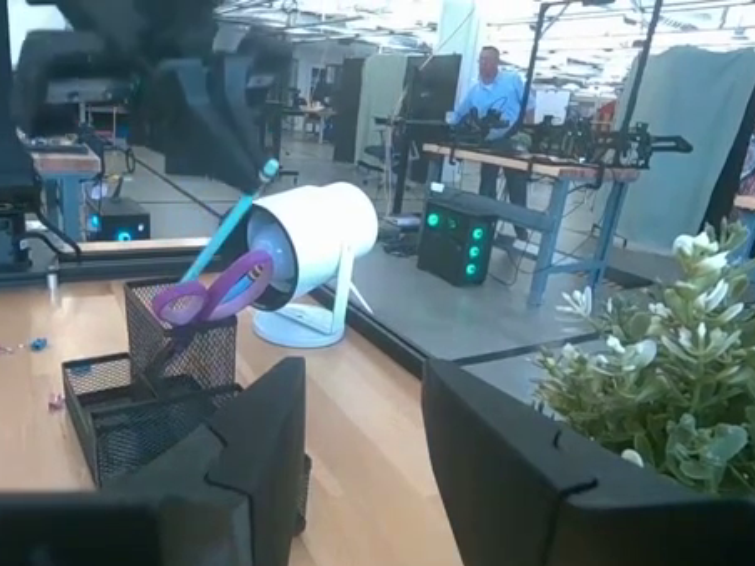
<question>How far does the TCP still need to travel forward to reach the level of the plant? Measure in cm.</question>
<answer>3.6 centimetres</answer>
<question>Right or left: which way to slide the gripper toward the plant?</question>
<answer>right</answer>
